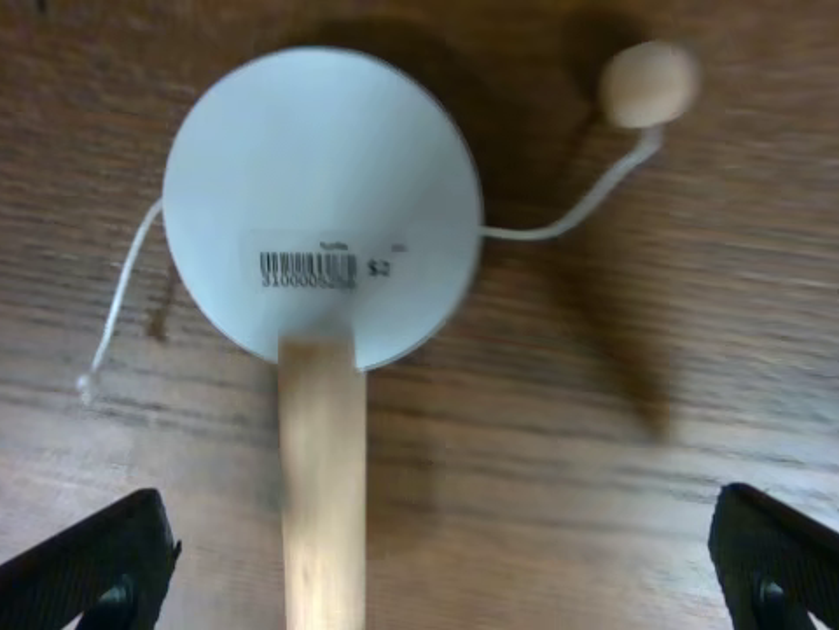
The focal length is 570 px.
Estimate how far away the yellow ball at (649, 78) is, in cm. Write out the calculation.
True size ≈ 1.2 cm
Edges: (649, 42), (649, 125)
Size in pixels = 125 − 42 = 83 px
Depth = focal length × true size ÷ size in pixels = 570 × 1.2 ÷ 83 = 8.2 cm
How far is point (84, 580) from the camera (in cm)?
7.3
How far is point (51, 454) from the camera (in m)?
0.12
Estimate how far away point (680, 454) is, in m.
0.11
